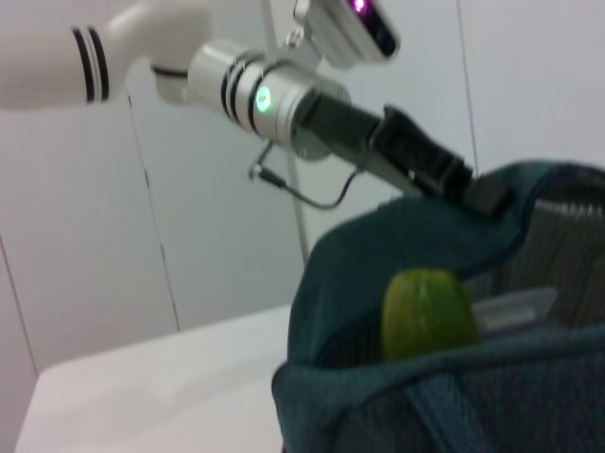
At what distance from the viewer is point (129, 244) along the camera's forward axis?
63.55 inches

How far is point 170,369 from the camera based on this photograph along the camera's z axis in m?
0.638

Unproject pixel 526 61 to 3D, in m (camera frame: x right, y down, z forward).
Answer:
(0.234, -0.181, 0.623)

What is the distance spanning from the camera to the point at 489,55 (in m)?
0.680

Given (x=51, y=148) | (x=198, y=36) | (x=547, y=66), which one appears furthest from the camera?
(x=51, y=148)

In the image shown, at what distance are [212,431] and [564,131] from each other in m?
0.451

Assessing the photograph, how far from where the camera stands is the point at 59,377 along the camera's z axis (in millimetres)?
664

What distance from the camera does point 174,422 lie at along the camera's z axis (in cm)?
51.8

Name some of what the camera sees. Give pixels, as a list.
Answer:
- lunch box [515,306]

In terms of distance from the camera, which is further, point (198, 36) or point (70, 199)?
point (70, 199)

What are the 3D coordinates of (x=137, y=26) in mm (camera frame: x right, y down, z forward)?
(-136, -160, 456)

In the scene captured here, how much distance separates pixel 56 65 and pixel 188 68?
0.099 metres

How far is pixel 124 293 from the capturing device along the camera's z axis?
1638 mm

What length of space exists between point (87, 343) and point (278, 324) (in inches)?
43.05

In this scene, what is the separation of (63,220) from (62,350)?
370mm

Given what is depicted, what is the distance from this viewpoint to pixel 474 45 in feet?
2.310

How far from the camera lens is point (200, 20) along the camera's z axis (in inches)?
18.45
